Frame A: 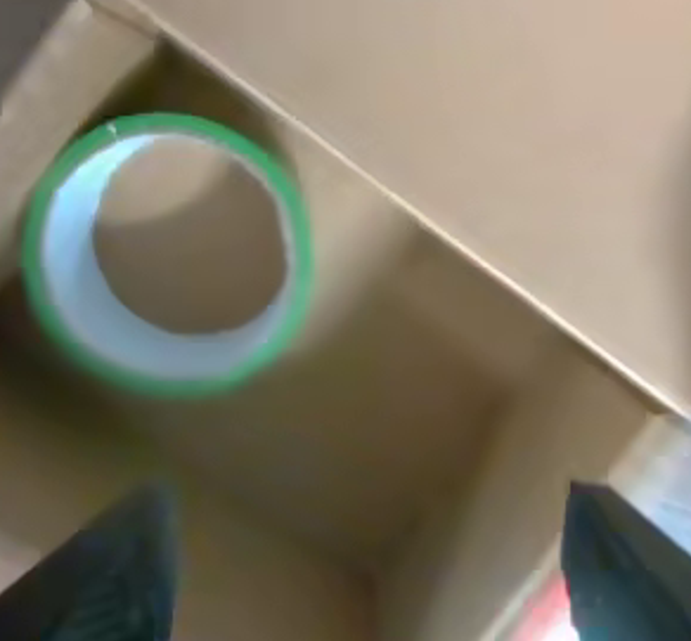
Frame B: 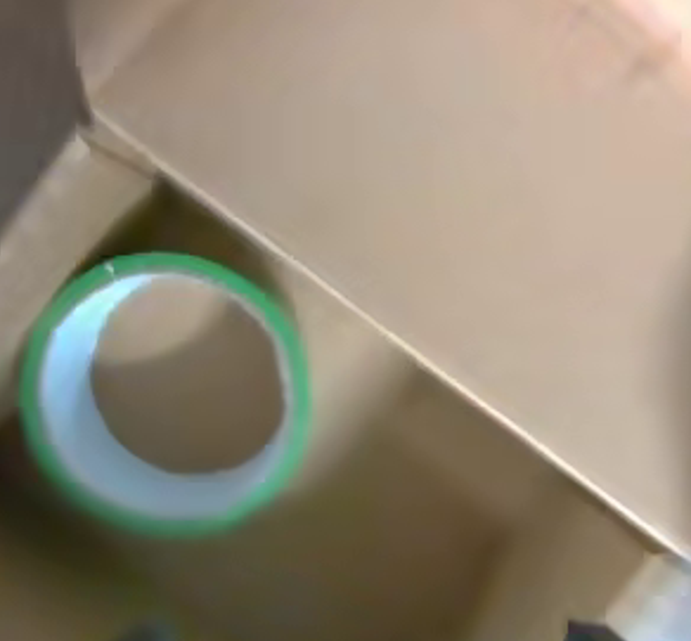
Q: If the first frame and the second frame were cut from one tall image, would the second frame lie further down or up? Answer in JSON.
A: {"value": "up"}
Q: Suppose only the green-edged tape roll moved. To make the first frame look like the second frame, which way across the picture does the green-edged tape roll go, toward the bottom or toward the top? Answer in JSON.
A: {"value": "toward the bottom"}
